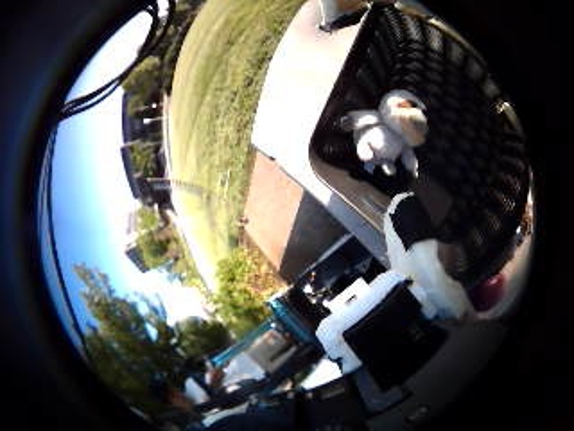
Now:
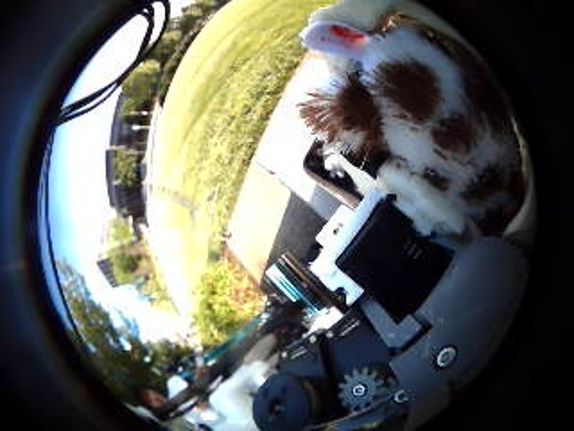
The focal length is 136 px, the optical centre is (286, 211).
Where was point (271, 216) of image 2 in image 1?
[287, 202]
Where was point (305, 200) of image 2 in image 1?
[323, 203]
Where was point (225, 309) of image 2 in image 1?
[244, 297]
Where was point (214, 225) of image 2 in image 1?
[230, 210]
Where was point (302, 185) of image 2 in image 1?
[317, 180]
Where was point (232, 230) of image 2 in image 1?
[248, 216]
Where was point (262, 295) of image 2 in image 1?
[282, 281]
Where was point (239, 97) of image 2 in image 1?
[239, 70]
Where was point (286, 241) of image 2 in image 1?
[302, 230]
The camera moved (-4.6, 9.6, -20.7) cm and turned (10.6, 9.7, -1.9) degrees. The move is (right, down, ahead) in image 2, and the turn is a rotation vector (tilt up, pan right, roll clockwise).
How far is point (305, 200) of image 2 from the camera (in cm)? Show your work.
In image 1: (323, 203)
Lens distortion: small
Without the rotation = (323, 203) rotated by (-10.6, -9.7, 1.9) degrees = (299, 229)
Disparity in y = 229 - 200 = 29 px
Pixels from centre = 229 - 211 = 18 px
Depth = (focal length · move down - pixels from centre · move ahead) / disparity = (136 · 9.6 - 18 · (-20.7)) / 29 = (1305.6 - (-372.6)) / 29 = 1678.2 / 29 = 57.9 cm
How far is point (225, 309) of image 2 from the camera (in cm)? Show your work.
In image 1: (244, 297)
Lens distortion: too large to triangulate
Depth ≈ 149.3 cm
